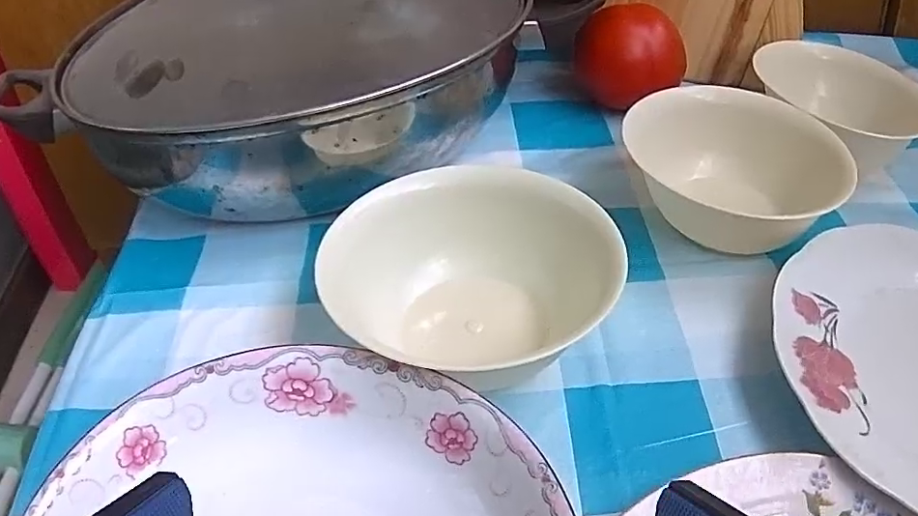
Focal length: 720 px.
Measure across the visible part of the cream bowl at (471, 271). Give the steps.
Actual size ~ 11.7 cm
Edge pixels: (314, 269), (627, 269)
Apparent size = 627 - 314 = 313 px
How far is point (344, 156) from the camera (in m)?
0.309
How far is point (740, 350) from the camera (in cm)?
28.2
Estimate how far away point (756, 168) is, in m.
0.345
